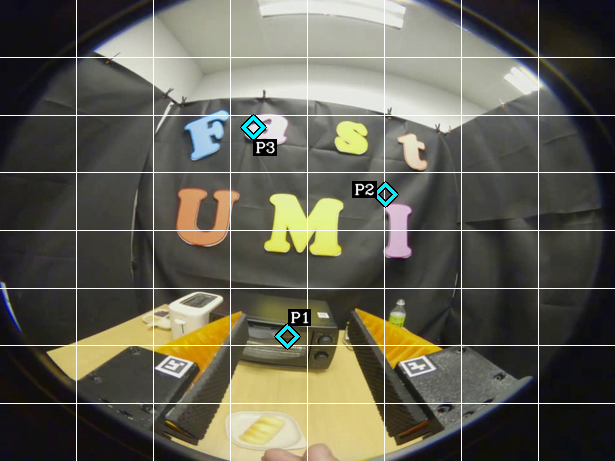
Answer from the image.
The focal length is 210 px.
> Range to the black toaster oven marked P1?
43.2 centimeters
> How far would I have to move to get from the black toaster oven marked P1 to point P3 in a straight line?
107.0 centimeters
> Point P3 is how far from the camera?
94.6 centimeters
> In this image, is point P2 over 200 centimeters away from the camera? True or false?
false
